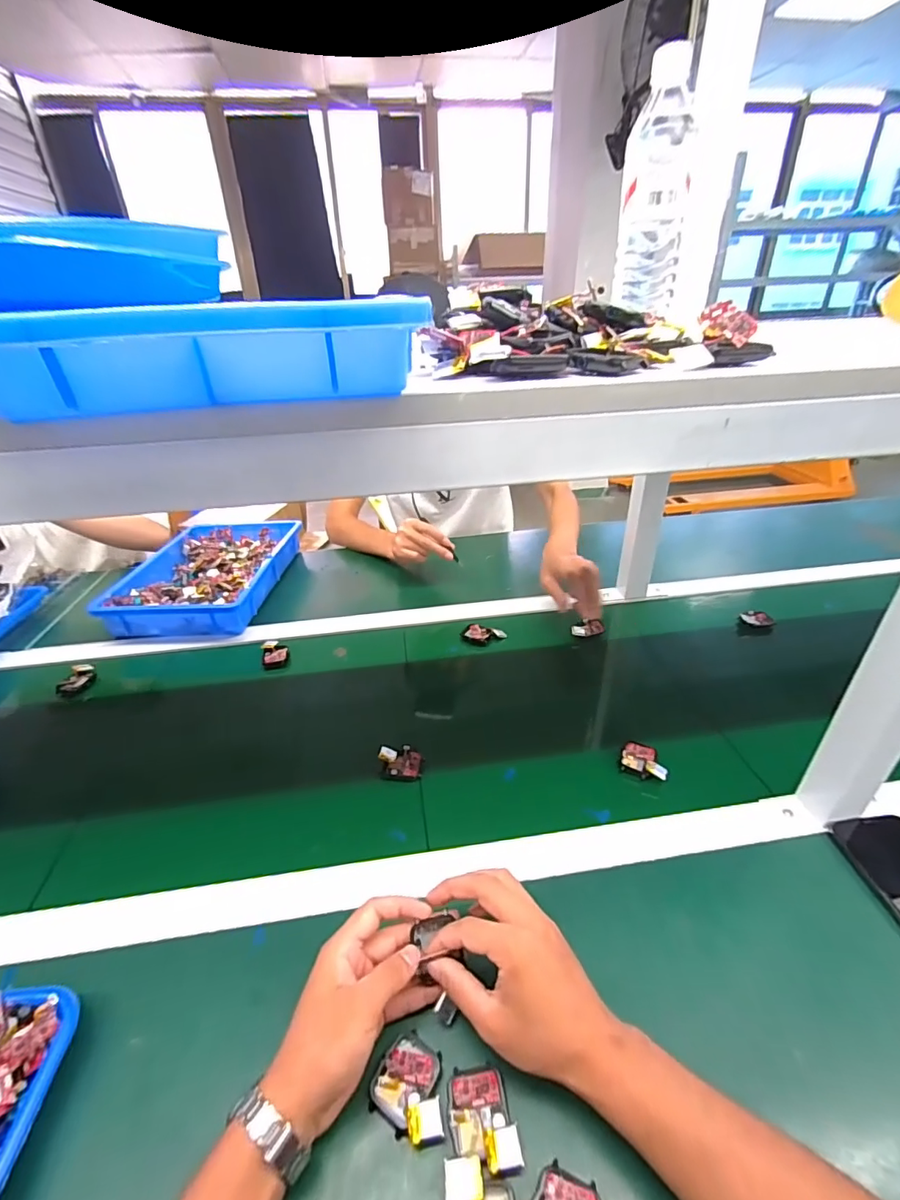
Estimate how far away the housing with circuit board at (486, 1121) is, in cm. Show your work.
Edges: (469, 1069), (495, 1177)
Real size ≈ 7.3 cm
Size in pixels = √((495 - 469)² + (1177 - 1069)²) = 111 px
Focal length ≈ 500 px
Distance = focal length × real size / size in pixels = 500 × 7.3 / 111 = 32.9 cm
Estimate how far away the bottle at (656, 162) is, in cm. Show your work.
Edges: (669, 43), (642, 312)
Real size ≈ 26.8 cm
Size in pixels = √((669 - 642)² + (312 - 43)²) = 270 px
Distance = focal length × real size / size in pixels = 500 × 26.8 / 270 = 49.6 cm
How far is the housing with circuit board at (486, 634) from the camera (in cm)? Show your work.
Edges: (462, 630), (502, 640)
Real size ≈ 6.7 cm
Size in pixels = √((502 - 462)² + (640 - 630)²) = 41 px
Distance = focal length × real size / size in pixels = 500 × 6.7 / 41 = 81.7 cm
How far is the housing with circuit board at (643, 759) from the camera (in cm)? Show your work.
Edges: (618, 759), (668, 773)
Real size ≈ 5.9 cm
Size in pixels = √((668 - 618)² + (773 - 759)²) = 52 px
Distance = focal length × real size / size in pixels = 500 × 5.9 / 52 = 56.7 cm
